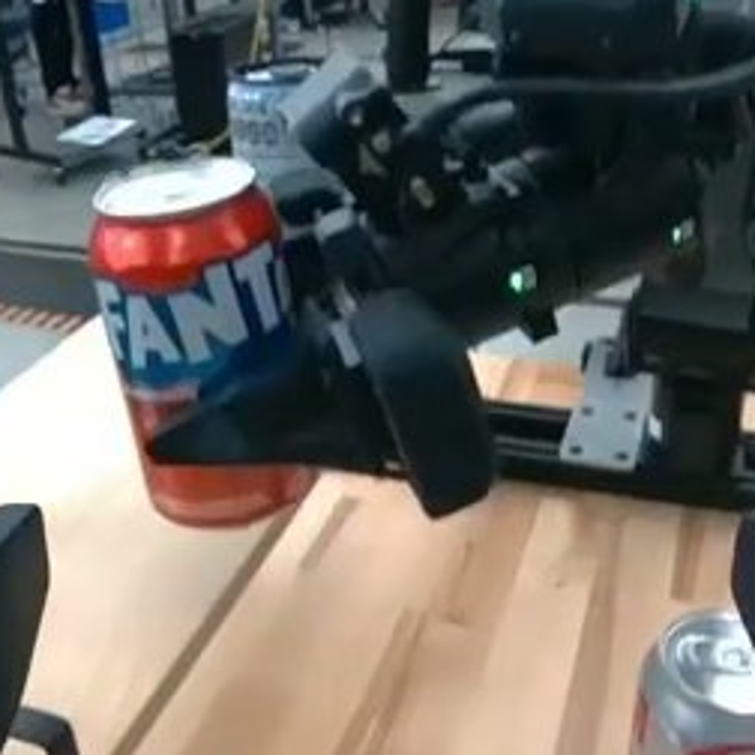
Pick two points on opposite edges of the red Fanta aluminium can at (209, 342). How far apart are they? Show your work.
Physical size: about 6.1 cm
Edge pixels: (117, 363), (296, 324)
Size in the image = sqrt((296 - 117)^2 + (363 - 324)^2) = 183 px
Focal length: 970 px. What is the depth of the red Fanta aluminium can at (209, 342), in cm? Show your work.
Distance from the camera = focal length * physical size / size in the image = 970 * 6.1 / 183 = 32.3 cm
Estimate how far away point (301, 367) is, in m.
0.317
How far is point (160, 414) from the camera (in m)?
0.331
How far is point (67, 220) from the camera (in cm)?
382.0
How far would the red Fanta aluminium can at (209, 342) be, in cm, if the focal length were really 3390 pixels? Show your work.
Distance from the camera = focal length * physical size / size in the image = 3390 * 6.1 / 183 = 113.0 cm
